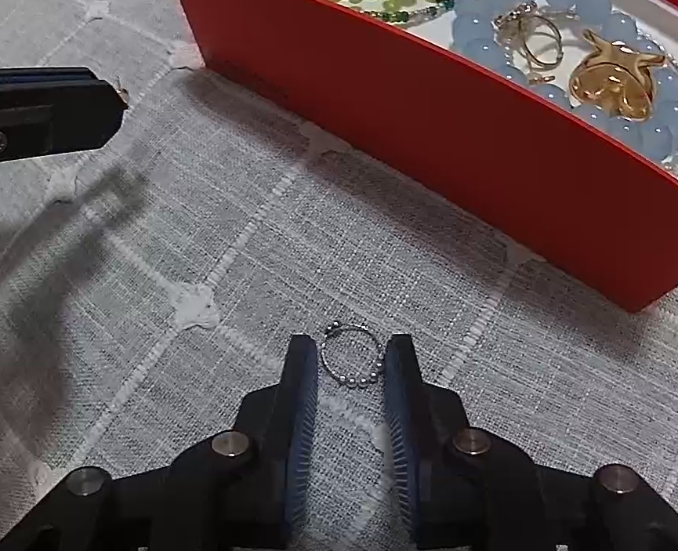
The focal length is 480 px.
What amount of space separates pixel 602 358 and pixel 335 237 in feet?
0.275

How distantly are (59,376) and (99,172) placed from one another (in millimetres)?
71

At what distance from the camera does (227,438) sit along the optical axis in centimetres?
8.1

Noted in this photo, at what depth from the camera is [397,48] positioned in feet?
0.325

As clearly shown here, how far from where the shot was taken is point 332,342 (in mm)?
126

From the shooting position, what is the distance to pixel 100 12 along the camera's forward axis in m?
0.187

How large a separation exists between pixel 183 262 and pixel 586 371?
119 millimetres

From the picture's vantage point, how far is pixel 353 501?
110 mm

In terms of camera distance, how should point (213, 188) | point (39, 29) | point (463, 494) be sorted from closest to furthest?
point (463, 494) < point (213, 188) < point (39, 29)

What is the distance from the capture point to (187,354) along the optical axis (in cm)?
12.7

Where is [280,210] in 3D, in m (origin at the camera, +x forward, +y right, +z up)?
(0.142, -0.017, 0.019)

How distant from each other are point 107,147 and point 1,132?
7.4 centimetres

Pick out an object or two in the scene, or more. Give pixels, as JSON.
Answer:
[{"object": "small silver beaded ring", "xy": [353, 357]}]

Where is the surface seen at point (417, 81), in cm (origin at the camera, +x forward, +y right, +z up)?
(10.5, 1.8, 4.5)

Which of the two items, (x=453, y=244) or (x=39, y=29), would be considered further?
(x=39, y=29)

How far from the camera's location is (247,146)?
0.497 ft

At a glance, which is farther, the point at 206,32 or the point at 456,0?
the point at 206,32

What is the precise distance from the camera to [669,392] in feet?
0.364
